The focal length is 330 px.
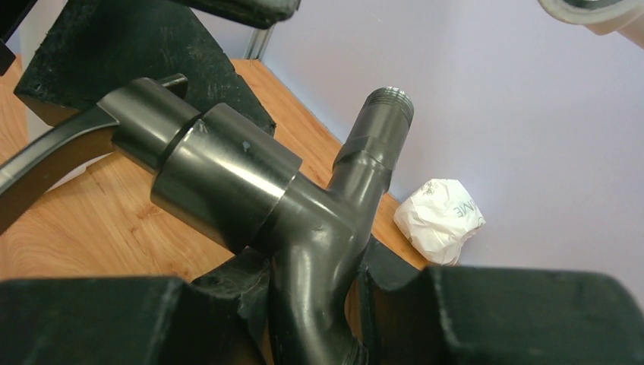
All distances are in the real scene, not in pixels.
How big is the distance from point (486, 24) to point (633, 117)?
0.788ft

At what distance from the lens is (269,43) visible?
2.616ft

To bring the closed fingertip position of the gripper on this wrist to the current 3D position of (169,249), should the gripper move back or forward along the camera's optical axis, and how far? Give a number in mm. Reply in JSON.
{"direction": "forward", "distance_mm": 220}

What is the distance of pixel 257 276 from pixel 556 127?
568 millimetres

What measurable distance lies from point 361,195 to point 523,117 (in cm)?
53.6

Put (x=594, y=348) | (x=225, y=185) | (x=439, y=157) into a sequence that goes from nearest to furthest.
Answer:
(x=594, y=348)
(x=225, y=185)
(x=439, y=157)

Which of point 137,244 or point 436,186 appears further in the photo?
point 436,186

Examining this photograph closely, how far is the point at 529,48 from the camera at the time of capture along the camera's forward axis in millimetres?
487

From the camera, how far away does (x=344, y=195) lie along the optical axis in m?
0.09

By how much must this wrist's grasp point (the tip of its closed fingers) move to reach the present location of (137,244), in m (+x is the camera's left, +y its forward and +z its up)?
(0.193, 0.206, -0.052)

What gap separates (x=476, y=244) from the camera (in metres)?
0.60

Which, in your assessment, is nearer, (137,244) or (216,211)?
(216,211)

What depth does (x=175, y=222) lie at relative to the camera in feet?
1.29

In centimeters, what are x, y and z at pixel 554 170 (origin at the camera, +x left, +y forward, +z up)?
(-36.9, 50.4, 1.6)

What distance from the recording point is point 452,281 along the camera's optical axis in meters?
0.03

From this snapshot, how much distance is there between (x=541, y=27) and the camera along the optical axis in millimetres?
473

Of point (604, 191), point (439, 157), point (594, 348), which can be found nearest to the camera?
point (594, 348)

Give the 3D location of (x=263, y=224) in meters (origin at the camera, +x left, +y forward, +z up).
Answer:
(0.015, 0.087, -0.012)

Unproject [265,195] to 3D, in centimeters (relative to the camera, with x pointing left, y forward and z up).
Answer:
(1.4, 8.4, -0.4)

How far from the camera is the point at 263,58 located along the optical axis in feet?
2.69

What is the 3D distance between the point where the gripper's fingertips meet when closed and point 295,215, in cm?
6.6

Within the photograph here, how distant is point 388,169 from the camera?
101mm

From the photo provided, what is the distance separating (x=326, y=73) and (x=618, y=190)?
1.792 feet

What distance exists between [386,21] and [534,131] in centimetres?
32.2

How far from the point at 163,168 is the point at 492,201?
0.60 m

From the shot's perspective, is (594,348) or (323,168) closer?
(594,348)

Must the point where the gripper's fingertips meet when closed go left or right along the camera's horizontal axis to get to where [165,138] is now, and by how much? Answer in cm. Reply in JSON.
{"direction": "left", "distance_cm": 3.7}
